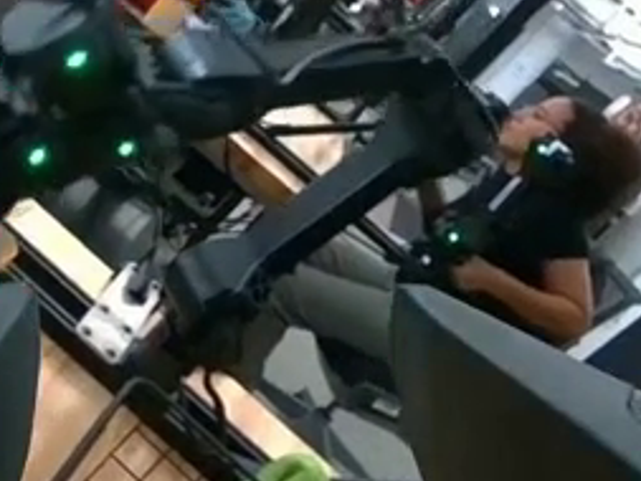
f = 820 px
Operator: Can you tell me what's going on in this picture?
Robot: A tilted view of a workspace shows a dark robotic arm with small glowing lights in front of a seated person with curly hair, a dark short-sleeved top and light trousers.
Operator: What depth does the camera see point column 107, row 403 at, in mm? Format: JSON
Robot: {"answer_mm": 726}
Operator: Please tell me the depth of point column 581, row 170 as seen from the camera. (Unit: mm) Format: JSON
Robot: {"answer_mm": 1843}
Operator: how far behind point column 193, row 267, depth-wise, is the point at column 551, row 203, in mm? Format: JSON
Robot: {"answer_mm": 1120}
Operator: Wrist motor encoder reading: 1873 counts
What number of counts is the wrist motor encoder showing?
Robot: The wrist motor encoder is showing 1873 counts.
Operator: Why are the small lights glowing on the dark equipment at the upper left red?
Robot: They're green, not red.
